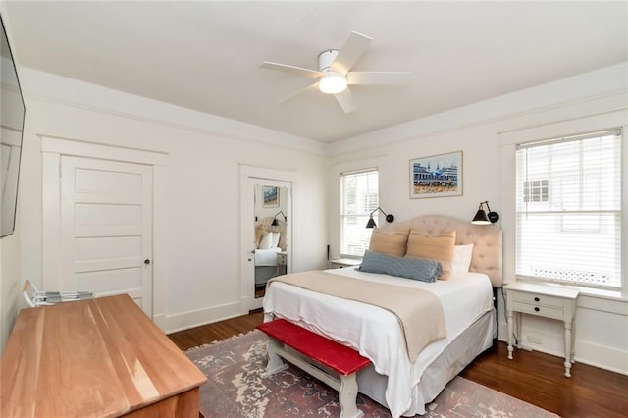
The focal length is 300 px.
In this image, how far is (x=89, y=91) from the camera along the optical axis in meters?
3.05

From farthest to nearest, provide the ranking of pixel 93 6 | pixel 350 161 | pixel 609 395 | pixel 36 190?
pixel 350 161
pixel 36 190
pixel 609 395
pixel 93 6

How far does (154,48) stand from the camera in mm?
2402

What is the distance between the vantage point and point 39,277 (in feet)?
9.24

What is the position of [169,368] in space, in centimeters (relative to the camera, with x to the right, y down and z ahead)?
(-53, 59, 111)

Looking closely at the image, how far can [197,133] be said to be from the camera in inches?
152

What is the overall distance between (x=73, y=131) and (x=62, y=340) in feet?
7.98

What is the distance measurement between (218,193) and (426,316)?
2.96 metres

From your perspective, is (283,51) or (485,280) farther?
(485,280)

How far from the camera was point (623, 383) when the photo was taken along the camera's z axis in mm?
2473

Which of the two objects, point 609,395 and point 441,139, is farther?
point 441,139

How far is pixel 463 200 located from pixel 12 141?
4.03 m

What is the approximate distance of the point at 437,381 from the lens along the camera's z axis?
2.24 meters

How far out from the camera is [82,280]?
10.0 feet

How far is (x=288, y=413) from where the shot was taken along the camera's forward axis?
2.10 meters

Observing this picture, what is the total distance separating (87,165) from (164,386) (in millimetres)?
2956

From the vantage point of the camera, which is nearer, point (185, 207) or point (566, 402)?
point (566, 402)

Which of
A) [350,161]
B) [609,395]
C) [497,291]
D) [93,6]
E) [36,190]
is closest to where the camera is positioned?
[93,6]

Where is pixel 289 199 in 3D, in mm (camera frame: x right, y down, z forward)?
(-385, -149, 4836)

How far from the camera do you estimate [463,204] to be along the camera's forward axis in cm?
371

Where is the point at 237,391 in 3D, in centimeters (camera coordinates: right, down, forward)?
(-60, 143, 238)

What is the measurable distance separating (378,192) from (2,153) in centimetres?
406

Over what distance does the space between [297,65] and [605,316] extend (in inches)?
140
